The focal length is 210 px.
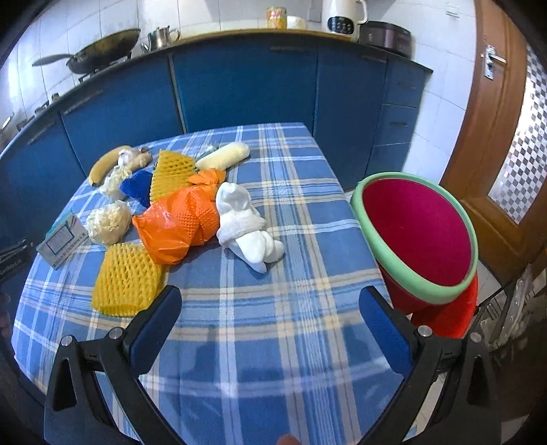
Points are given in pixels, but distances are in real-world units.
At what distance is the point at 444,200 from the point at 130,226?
0.526 meters

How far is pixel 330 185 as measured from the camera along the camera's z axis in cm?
28.0

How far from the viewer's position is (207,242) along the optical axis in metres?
0.217

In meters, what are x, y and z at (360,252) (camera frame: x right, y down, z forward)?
(0.091, 0.027, 0.203)

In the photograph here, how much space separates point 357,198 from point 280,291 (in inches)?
6.85

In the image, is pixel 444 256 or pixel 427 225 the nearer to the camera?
pixel 444 256

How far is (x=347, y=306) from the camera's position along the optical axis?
0.541 feet

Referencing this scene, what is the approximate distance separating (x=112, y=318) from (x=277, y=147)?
0.360 metres

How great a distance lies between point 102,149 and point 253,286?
64.3 cm

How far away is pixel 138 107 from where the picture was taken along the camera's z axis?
437 mm

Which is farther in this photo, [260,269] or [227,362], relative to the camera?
[260,269]

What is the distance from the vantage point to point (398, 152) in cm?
105.1

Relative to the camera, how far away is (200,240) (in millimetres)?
197

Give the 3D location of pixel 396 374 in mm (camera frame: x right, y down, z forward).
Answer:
(101, 121, 117)

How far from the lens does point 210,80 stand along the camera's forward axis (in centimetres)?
47.7

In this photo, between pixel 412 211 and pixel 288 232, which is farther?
pixel 412 211

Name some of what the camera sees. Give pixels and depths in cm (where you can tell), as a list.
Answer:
- yellow foam net (127, 279)
- wooden door (506, 137)
- orange plastic bag (178, 224): 18.2 cm
- teal carton (63, 240)

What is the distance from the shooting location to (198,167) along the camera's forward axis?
0.302 meters
